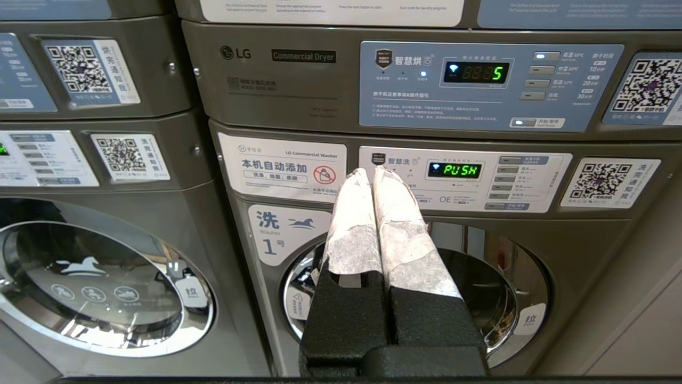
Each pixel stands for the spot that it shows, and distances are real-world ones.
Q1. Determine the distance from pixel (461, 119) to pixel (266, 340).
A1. Looks like 832 millimeters.

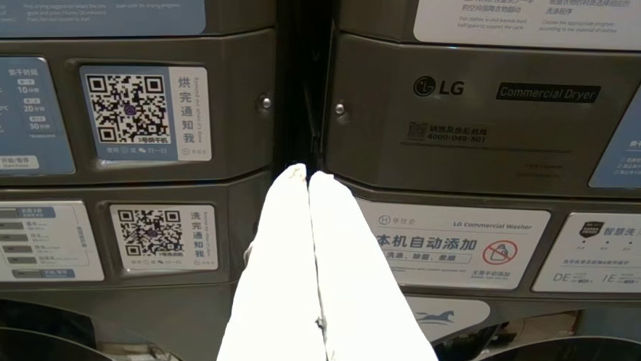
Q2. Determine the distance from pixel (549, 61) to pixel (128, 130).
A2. Looks like 338 millimeters.

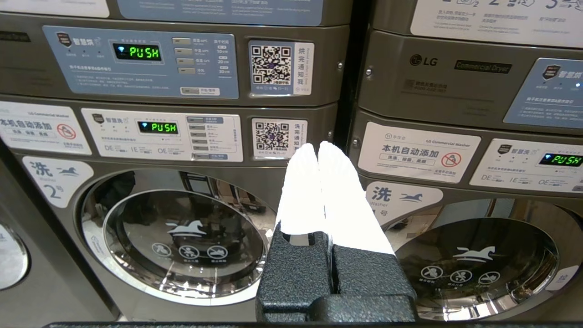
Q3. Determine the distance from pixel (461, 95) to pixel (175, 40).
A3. Looks like 450 millimeters.

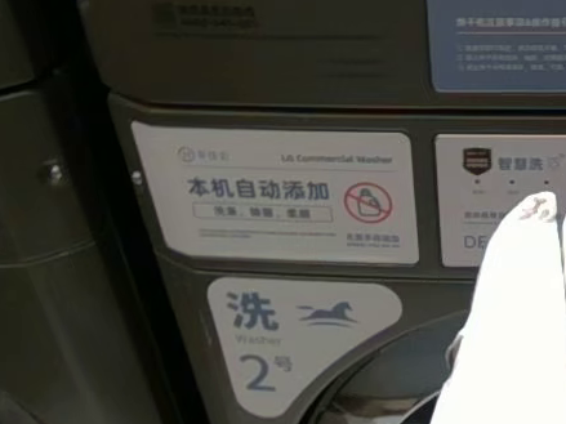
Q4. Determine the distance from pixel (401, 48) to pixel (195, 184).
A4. Looks like 185 millimeters.

